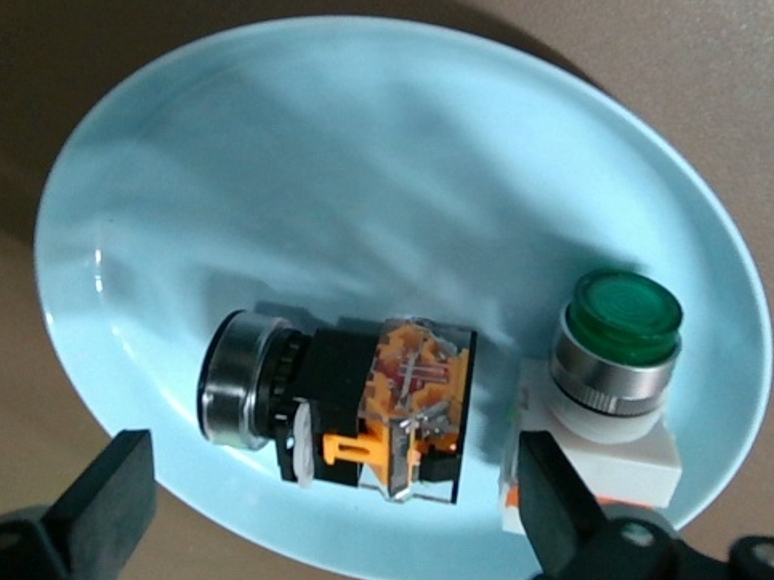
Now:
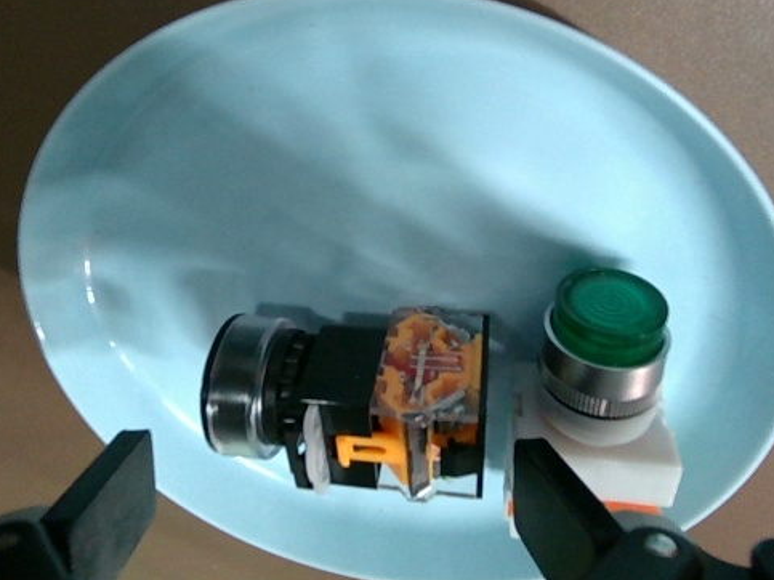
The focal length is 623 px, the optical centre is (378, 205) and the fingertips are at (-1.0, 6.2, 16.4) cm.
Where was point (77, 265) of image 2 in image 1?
[89, 254]
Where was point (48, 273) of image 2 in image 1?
[61, 258]
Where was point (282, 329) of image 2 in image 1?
[280, 328]
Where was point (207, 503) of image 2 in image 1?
[194, 489]
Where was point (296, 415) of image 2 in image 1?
[287, 412]
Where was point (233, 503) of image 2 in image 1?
[219, 491]
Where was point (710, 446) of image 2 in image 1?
[698, 451]
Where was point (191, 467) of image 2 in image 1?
[181, 452]
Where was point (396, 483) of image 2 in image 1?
[376, 483]
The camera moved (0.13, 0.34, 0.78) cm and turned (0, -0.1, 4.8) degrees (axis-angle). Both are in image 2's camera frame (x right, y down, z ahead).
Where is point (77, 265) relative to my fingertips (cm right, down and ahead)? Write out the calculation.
In image 1: (89, 254)
Lens distortion: small
With the camera's turn undone = (89, 254) rotated by (0, 0.1, -4.8) degrees = (95, 278)
Parallax in x = 95 − 77 = 18 px
Pixels from centre = 95 − 378 = -283 px
Depth = (focal length × move right − pixels from centre × move ahead) ÷ parallax = (623 × 0.13 − (-283) × 0.78) ÷ 18 = (80.99 − (-220.74)) ÷ 18 = 301.73 ÷ 18 = 16.8 cm
Right of the camera = (x − centre x) × depth ÷ focal length = (77 − 378) × 16.8 ÷ 623 = -8.1 cm
Down from the camera = (y − centre y) × depth ÷ focal length = (265 − 205) × 16.8 ÷ 623 = 1.6 cm
Offset = (right, down, depth) − fingertips = (-8.1, 1.6, 16.8) − (-1.0, 6.2, 16.4) = (-7.1, -4.6, 0.4) cm
Would the fingertips close on that exact spot? no
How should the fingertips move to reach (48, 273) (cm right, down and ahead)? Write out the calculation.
In image 1: (61, 258)
Lens distortion: small
With the camera's turn undone = (61, 258) rotated by (0, 0.1, -4.8) degrees = (68, 284)
Parallax in x = 68 − 48 = 20 px
Pixels from centre = 68 − 378 = -310 px
Depth = (focal length × move right − pixels from centre × move ahead) ÷ parallax = (623 × 0.13 − (-310) × 0.78) ÷ 20 = (80.99 − (-241.8)) ÷ 20 = 322.79 ÷ 20 = 16.1 cm
Right of the camera = (x − centre x) × depth ÷ focal length = (48 − 378) × 16.1 ÷ 623 = -8.5 cm
Down from the camera = (y − centre y) × depth ÷ focal length = (273 − 205) × 16.1 ÷ 623 = 1.8 cm
Offset = (right, down, depth) − fingertips = (-8.5, 1.8, 16.1) − (-1.0, 6.2, 16.4) = (-7.5, -4.4, -0.3) cm
Would the fingertips close on that exact spot? no
